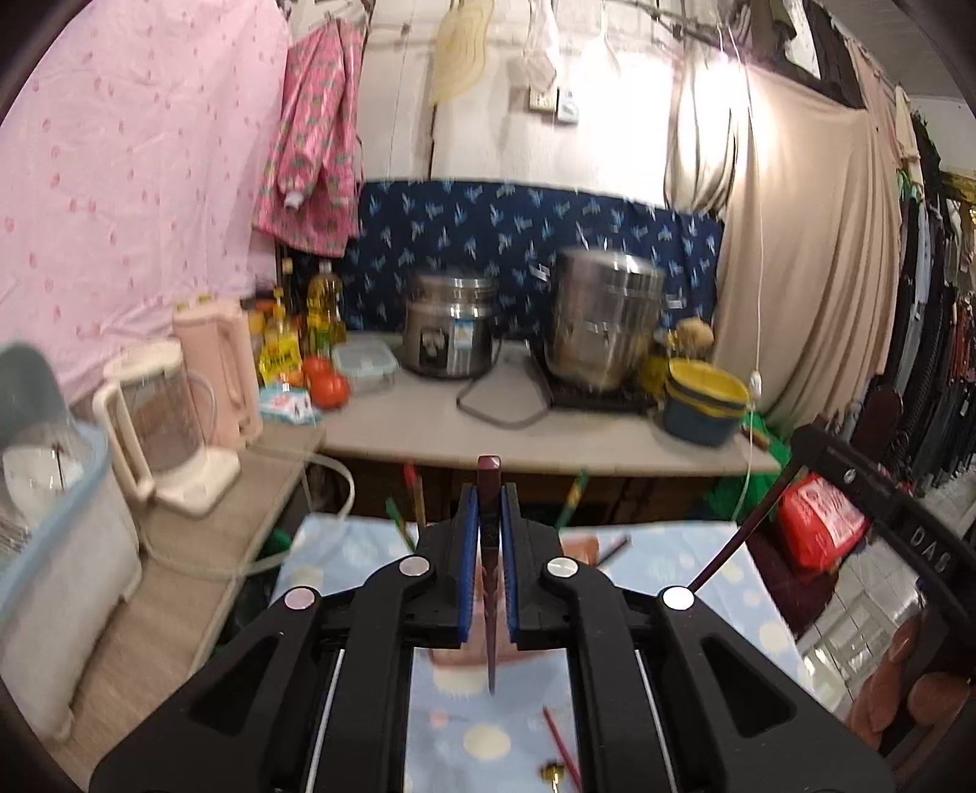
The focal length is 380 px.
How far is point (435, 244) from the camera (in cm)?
106.9
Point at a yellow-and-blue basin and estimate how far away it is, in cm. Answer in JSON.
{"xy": [702, 397], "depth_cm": 73.2}
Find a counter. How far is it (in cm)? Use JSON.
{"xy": [427, 427], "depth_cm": 75.5}
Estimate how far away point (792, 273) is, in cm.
88.1
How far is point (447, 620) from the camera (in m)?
0.065
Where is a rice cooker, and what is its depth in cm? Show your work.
Position in the image: (449, 333)
Endpoints: (445, 379), (451, 271)
Size in pixels = sqrt((451 - 445)^2 + (379 - 271)^2) = 108 px
Actual size ≈ 26.9 cm
Depth = focal length * actual size / size in pixels = 380 * 26.9 / 108 = 94.6 cm
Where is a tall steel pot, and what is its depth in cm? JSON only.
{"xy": [601, 324], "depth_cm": 79.8}
